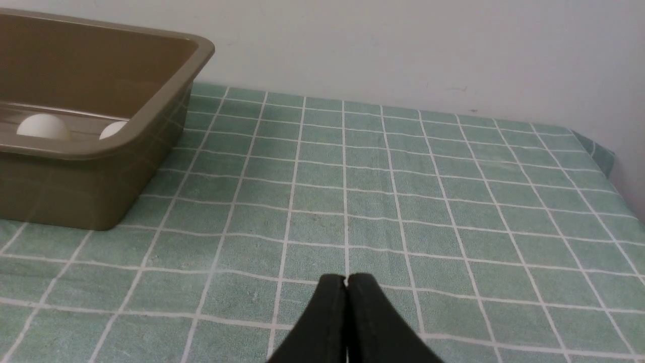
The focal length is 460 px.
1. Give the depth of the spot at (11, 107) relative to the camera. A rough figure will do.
approximately 19 in
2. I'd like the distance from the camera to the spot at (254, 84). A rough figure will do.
approximately 23 in
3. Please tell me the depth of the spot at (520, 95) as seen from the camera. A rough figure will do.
approximately 23 in
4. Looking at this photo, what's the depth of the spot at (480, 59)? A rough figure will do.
approximately 22 in
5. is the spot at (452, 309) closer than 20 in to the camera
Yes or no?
yes
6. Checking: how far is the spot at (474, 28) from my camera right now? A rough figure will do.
approximately 21 in
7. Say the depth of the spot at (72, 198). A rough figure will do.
approximately 12 in
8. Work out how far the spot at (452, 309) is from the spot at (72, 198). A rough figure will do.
approximately 11 in
